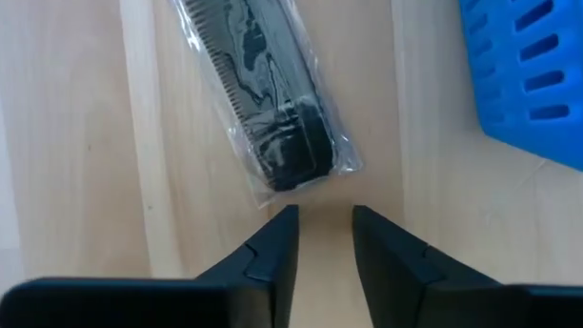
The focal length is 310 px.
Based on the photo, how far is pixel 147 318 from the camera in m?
0.036

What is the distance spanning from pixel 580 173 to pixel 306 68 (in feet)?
0.331

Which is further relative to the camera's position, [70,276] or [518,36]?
[70,276]

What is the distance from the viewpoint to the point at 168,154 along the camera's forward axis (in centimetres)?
10.7

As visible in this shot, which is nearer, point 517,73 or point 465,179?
point 517,73

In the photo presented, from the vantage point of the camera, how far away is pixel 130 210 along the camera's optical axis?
0.356ft

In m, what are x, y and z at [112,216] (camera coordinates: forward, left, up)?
(0.109, 0.063, -0.019)

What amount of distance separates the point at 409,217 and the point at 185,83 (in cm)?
8.9

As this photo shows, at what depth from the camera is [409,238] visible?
7.7 cm

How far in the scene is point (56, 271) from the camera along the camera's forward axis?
0.363 ft

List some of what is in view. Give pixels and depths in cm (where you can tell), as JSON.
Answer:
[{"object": "blue basket", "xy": [532, 76], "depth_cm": 7.1}, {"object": "clear crinkly packet", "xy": [265, 95]}]

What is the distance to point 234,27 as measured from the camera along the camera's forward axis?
10.2 cm

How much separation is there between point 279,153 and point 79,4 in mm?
84

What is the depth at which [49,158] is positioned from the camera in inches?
4.25

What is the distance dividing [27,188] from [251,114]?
0.274 feet

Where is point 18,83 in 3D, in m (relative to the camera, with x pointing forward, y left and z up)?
(0.106, 0.093, 0.028)

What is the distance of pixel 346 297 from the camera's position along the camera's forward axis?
109mm
